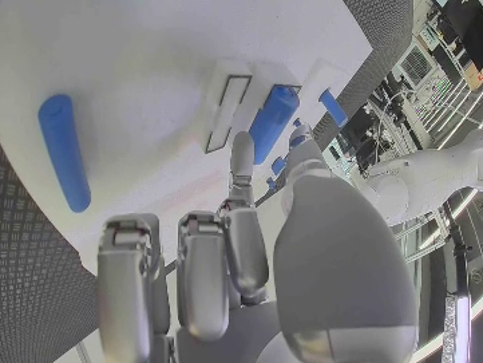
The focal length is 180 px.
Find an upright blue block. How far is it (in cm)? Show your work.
Pixel: (273, 121)
Edge pixels: (257, 115), (283, 130)
Size in the image = sqrt((283 - 257)^2 + (130 - 115)^2) = 30 px
Actual size ≈ 2.2 cm
Distance from the camera = focal length * actual size / size in the image = 180 * 2.2 / 30 = 13.2 cm
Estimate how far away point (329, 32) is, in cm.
13.7
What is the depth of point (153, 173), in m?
0.12
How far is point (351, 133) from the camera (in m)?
1.69
